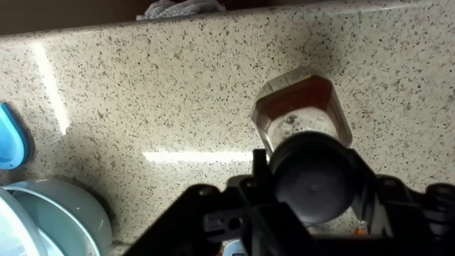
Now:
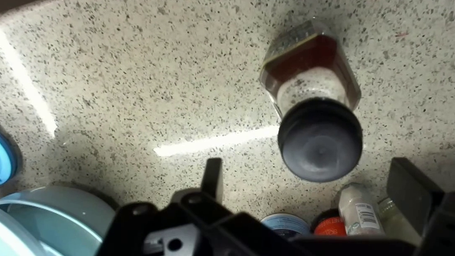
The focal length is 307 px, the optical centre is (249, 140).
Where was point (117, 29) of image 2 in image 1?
[138, 63]
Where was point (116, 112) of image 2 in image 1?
[124, 128]
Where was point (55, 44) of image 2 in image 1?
[84, 64]
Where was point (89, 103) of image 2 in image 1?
[102, 116]
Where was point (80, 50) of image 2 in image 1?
[104, 73]
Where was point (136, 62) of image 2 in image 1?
[148, 91]
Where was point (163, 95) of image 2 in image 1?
[165, 122]
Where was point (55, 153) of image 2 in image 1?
[64, 152]
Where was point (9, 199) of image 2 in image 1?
[17, 186]
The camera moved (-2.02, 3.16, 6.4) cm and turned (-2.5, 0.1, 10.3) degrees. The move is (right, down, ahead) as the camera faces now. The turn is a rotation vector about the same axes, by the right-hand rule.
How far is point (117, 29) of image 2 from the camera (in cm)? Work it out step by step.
Match in image 1: (138, 63)
Lens distortion: small
Corrected for the turn = (138, 63) rotated by (2.5, -0.1, -10.3) degrees = (123, 70)
Parallax in y = 70 - 29 = 41 px
Pixels from centre = 70 - 140 = -70 px
Depth = (focal length * move down - pixels from centre * move ahead) / parallax = (307 * 3.16 - (-70) * 6.4) / 41 = (970.12 - (-448)) / 41 = 1418.12 / 41 = 34.6 cm
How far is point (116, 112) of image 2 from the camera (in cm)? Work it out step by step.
Match in image 1: (124, 128)
Lens distortion: small
Corrected for the turn = (124, 128) rotated by (2.5, -0.1, -10.3) degrees = (122, 137)
Parallax in y = 137 - 112 = 25 px
Pixels from centre = 137 - 140 = -3 px
Depth = (focal length * move down - pixels from centre * move ahead) / parallax = (307 * 3.16 - (-3) * 6.4) / 25 = (970.12 - (-19.2)) / 25 = 989.32 / 25 = 39.6 cm
